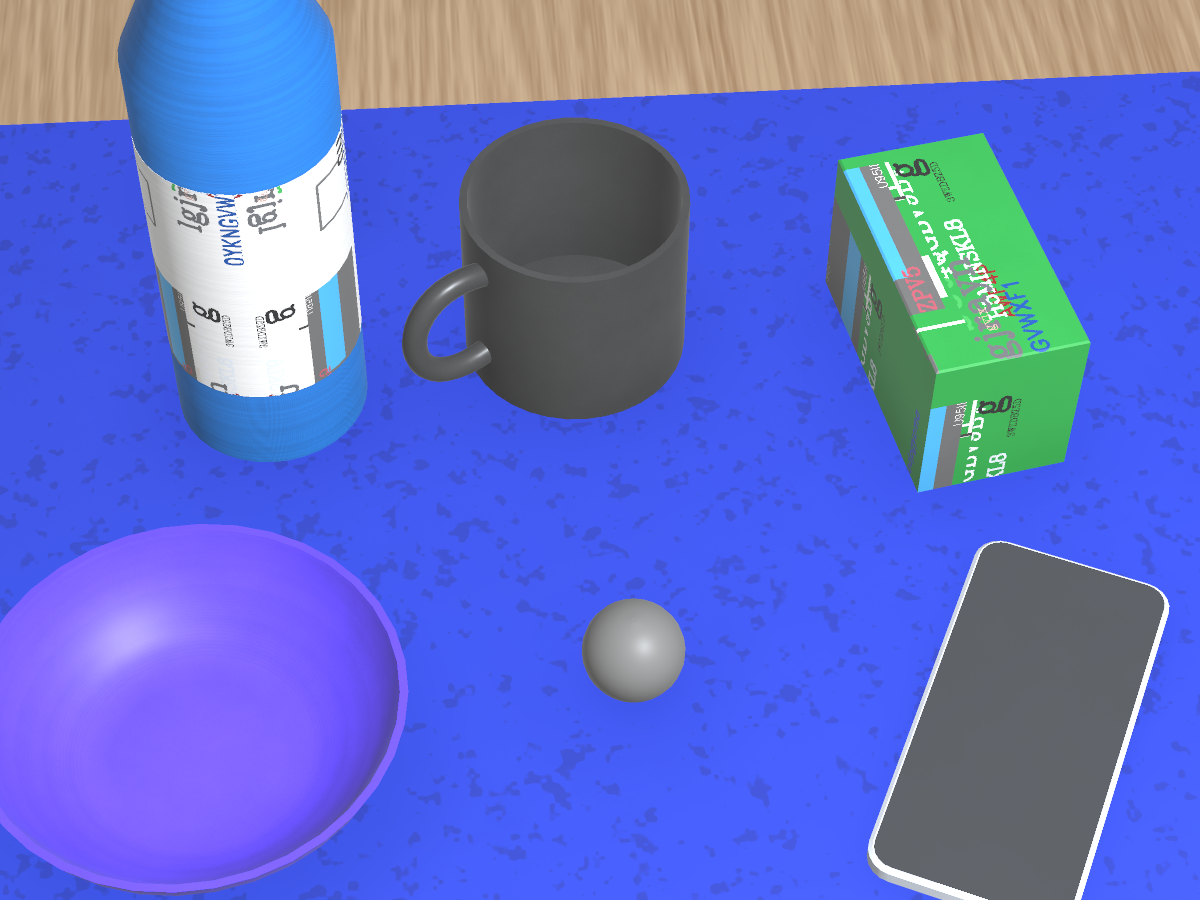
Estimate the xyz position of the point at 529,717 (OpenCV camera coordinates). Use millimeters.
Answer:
(-26, 99, 974)

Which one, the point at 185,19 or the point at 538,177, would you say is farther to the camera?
the point at 538,177

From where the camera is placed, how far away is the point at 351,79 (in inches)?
84.07

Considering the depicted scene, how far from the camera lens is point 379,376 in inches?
42.46

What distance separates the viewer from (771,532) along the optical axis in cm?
102.9

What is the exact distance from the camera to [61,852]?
909 mm

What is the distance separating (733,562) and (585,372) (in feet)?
0.316

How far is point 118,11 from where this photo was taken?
2186 mm

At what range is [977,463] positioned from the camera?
1.036m

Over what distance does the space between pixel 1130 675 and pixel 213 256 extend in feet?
1.215

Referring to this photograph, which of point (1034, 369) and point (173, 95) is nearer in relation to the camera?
point (173, 95)

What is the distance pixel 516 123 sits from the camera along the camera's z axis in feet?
3.847

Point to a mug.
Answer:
[566,228]

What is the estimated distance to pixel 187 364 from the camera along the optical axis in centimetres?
102.1

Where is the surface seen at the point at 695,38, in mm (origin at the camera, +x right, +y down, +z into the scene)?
(78, -338, 2169)

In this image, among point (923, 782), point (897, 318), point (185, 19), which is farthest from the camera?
point (897, 318)

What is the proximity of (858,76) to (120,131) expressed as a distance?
1072 millimetres

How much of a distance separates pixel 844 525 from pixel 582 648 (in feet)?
0.419

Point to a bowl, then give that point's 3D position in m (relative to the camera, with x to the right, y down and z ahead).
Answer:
[194,708], at (-0.149, 0.095, 0.971)
